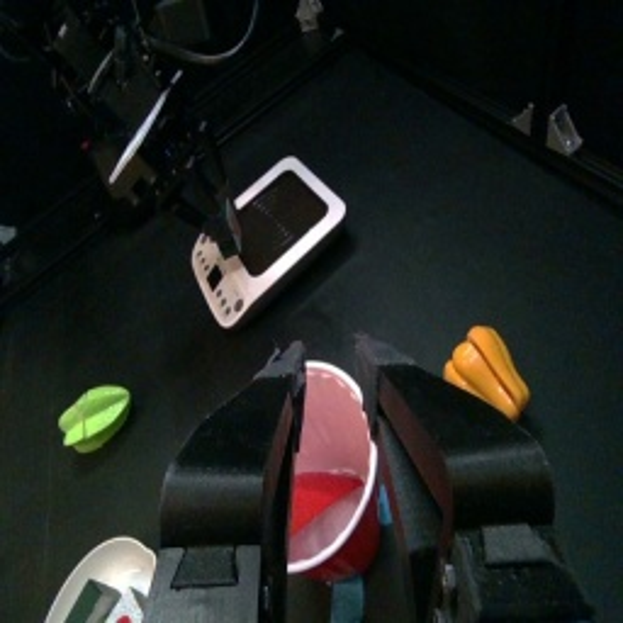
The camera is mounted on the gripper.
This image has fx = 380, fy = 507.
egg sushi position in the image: no egg sushi visible
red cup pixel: x=327, y=478
